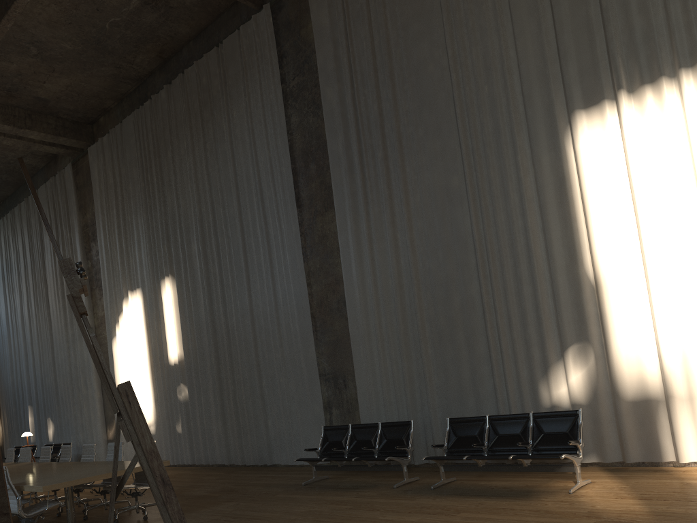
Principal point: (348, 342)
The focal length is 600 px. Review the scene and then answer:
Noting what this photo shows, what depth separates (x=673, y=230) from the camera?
6.79 metres

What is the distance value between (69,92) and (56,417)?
371 inches

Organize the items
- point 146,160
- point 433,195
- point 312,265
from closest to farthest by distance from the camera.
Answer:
point 433,195, point 312,265, point 146,160

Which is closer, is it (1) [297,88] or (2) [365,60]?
(2) [365,60]

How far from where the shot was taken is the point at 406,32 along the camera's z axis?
30.0ft

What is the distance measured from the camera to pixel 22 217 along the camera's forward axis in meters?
19.6

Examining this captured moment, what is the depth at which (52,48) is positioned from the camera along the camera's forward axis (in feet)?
42.1

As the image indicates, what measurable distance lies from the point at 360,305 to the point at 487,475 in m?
3.48

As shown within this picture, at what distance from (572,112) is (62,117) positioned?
44.7 feet

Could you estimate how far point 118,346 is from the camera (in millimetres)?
15447

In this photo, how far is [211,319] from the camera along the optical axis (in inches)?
501

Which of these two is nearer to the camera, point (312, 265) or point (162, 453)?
point (312, 265)

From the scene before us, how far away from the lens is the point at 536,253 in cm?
785

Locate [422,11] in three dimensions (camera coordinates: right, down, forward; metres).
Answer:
(1.10, -4.93, 8.93)

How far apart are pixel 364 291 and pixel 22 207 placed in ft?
49.4

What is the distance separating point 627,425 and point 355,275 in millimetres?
4760

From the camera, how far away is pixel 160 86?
14055mm

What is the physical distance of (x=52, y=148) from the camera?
1630 centimetres

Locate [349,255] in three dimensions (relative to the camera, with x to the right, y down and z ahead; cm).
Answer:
(2, -146, 1008)

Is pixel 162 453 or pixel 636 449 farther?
pixel 162 453

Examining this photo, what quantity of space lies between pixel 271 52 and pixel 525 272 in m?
6.73

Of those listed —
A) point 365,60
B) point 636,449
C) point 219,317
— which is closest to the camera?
point 636,449

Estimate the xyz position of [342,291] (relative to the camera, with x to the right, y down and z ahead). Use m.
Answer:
(-0.10, -0.89, 10.43)
